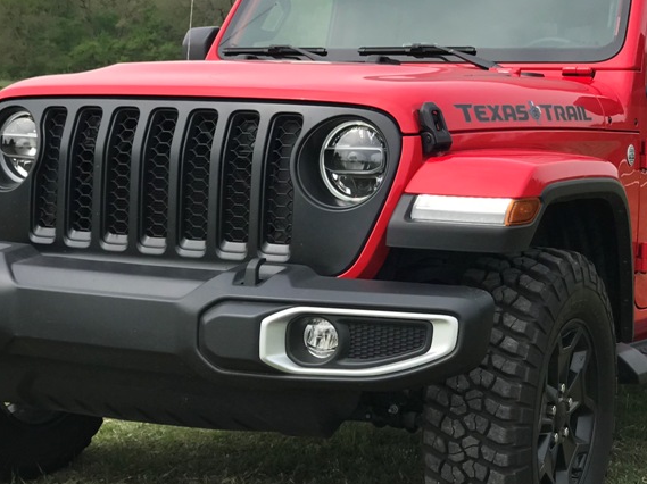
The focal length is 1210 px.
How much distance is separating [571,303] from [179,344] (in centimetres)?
108

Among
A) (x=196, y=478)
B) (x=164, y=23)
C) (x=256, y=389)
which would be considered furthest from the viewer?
(x=164, y=23)

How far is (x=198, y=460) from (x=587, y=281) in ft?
5.77

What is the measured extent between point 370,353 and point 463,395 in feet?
1.17

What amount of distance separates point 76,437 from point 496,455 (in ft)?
5.93

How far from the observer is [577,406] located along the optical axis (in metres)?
3.54

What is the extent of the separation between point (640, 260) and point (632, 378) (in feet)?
1.85

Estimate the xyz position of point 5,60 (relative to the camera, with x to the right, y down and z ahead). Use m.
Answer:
(-18.76, -10.68, 71.73)

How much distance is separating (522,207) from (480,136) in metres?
0.38

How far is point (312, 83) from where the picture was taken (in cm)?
311

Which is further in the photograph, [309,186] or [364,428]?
[364,428]

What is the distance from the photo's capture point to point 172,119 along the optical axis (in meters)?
3.22

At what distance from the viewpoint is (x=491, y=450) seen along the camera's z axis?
307 cm

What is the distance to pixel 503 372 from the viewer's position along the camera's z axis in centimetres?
307

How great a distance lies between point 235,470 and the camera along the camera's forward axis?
4.30 metres

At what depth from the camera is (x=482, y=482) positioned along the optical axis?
3.09 metres

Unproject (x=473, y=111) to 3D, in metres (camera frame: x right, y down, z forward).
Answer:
(0.40, -0.35, 3.21)

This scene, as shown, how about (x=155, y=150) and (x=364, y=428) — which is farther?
(x=364, y=428)

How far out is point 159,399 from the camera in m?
3.18

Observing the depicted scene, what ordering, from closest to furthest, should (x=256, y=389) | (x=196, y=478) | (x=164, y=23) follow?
(x=256, y=389), (x=196, y=478), (x=164, y=23)

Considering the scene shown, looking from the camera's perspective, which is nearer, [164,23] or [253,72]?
[253,72]

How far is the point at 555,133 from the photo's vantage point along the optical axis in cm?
356

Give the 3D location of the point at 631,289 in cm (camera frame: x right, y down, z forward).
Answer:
(98, 15, 382)
